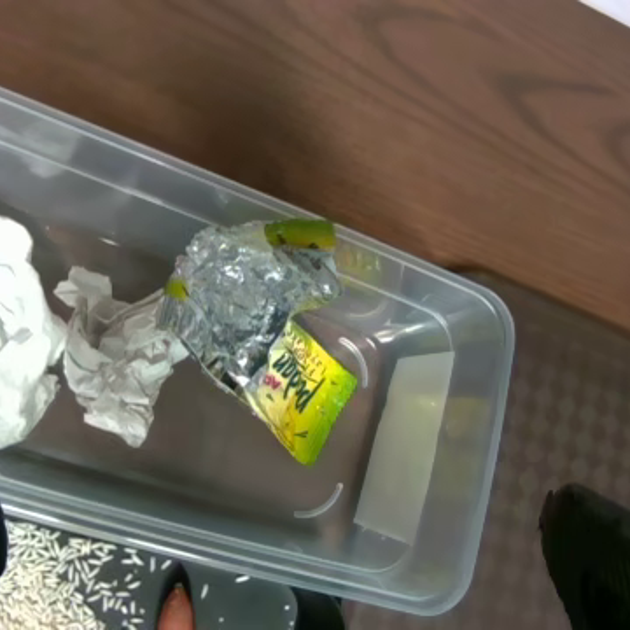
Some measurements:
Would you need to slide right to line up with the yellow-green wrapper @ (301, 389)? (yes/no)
Yes.
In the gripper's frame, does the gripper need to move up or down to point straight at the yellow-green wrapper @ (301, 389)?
Down.
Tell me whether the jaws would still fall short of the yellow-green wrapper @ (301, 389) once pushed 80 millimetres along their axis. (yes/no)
Yes.
